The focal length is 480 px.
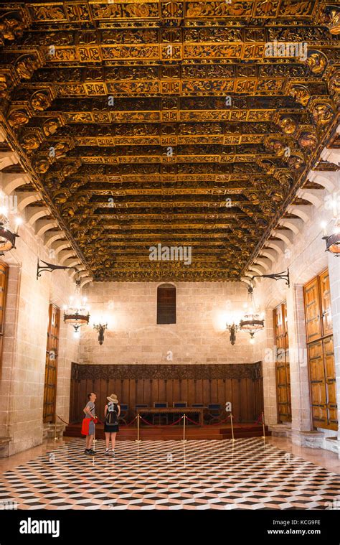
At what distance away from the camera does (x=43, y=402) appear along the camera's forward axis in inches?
532

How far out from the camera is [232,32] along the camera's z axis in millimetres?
6590

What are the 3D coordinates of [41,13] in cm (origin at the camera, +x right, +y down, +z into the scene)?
(-165, -331, 620)

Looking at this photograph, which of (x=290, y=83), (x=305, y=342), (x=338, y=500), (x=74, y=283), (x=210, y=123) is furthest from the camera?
(x=74, y=283)

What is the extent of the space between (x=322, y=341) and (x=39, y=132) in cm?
758

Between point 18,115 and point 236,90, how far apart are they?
3.51 meters

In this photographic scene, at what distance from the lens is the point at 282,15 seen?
6.34 metres

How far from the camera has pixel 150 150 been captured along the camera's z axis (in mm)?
9938

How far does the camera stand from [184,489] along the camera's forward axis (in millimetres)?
6895

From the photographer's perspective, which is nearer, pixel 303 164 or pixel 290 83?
pixel 290 83

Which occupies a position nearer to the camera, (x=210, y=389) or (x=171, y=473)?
(x=171, y=473)

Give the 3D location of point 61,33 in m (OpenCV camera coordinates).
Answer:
(-1.48, -3.25, 6.59)

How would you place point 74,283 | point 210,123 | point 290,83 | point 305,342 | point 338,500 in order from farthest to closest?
point 74,283 > point 305,342 > point 210,123 > point 290,83 > point 338,500

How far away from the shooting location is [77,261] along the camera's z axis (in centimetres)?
1630

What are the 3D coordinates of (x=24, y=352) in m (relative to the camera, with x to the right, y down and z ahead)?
(-3.41, 1.89, 11.38)

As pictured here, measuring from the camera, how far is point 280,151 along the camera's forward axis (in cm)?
926

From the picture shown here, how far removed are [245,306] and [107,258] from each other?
5097 mm

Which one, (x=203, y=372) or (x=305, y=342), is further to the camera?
(x=203, y=372)

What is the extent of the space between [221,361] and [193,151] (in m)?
10.3

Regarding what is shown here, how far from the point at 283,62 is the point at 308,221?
490 centimetres

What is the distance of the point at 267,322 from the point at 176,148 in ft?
28.0

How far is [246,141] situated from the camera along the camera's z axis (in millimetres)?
9312

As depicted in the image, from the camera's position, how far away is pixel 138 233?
585 inches
